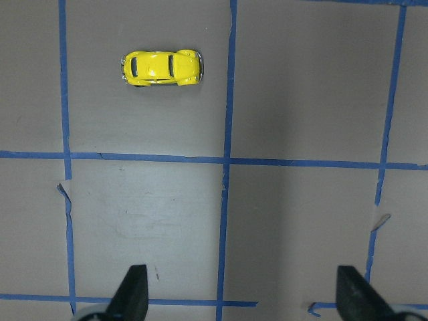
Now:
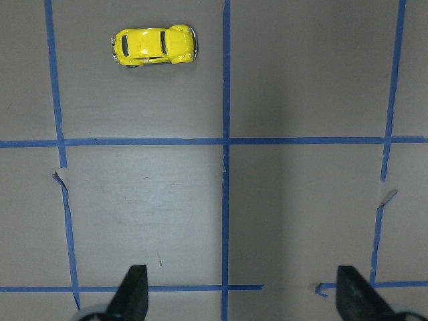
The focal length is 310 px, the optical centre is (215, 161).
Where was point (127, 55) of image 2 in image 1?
[135, 76]
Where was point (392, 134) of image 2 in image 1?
[387, 160]
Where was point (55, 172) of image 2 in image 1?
[59, 184]
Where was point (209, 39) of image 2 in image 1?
[214, 63]
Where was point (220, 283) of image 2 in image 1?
[215, 298]
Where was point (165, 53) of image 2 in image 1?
[172, 75]
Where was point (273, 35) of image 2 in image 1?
[276, 62]
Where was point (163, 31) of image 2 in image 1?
[171, 54]
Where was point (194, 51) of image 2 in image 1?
[200, 74]
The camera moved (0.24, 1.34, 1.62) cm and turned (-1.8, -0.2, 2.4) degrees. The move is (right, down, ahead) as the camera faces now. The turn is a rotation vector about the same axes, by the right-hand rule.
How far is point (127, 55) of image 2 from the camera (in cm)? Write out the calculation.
In image 1: (135, 76)
Lens distortion: small
Corrected for the turn = (135, 76) rotated by (1.8, 0.2, -2.4) degrees = (132, 69)
Shift in y = 69 - 55 = 14 px
Pixels from centre = 69 - 161 = -92 px
Depth = (focal length * move down - pixels from centre * move ahead) / shift = (310 * 1.34 - (-92) * 1.62) / 14 = (415.4 - (-149.04)) / 14 = 564.44 / 14 = 40.3 cm
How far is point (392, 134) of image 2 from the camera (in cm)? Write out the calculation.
In image 1: (387, 160)
Lens distortion: small
Corrected for the turn = (387, 160) rotated by (1.8, 0.2, -2.4) degrees = (388, 143)
Shift in y = 143 - 134 = 9 px, too small to triangulate
Depth by eye: about 46.3 cm
